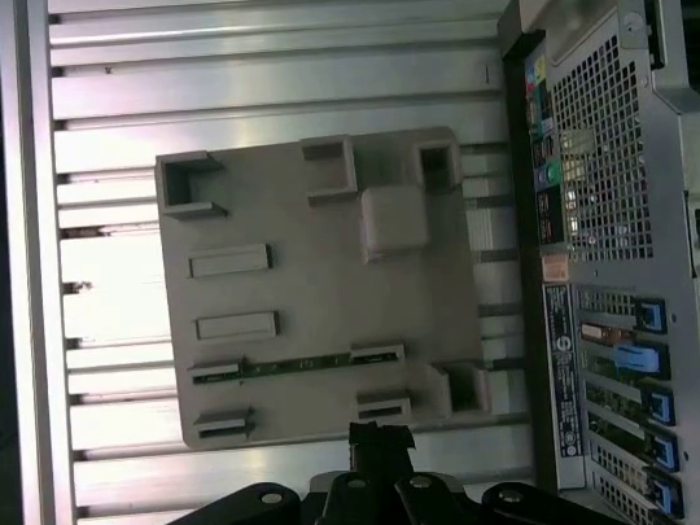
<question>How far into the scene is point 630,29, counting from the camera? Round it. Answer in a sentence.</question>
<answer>I'd say 22 cm.</answer>
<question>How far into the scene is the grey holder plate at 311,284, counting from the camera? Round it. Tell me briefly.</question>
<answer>Somewhere near 36 cm.</answer>
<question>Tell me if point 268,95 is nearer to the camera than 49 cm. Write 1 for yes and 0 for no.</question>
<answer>1</answer>
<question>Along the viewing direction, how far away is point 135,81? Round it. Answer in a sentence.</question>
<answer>That's 37 cm.</answer>
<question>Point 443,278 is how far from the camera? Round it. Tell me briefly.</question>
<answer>37 cm from the camera.</answer>
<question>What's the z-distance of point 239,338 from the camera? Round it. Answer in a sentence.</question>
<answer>It's 35 cm away.</answer>
